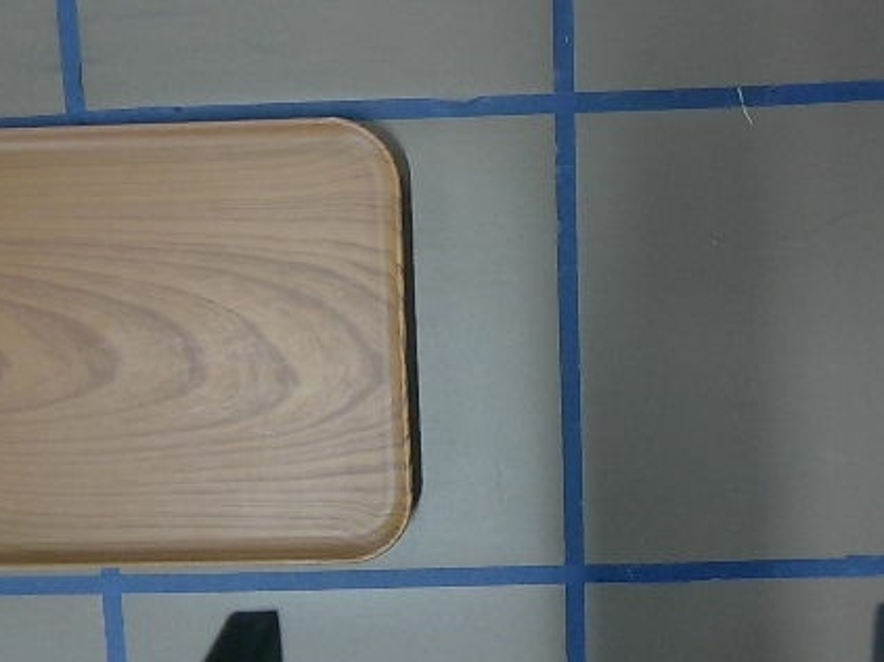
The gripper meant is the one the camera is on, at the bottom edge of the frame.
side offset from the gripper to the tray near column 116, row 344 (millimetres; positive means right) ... -207
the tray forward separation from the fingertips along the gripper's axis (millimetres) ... 337
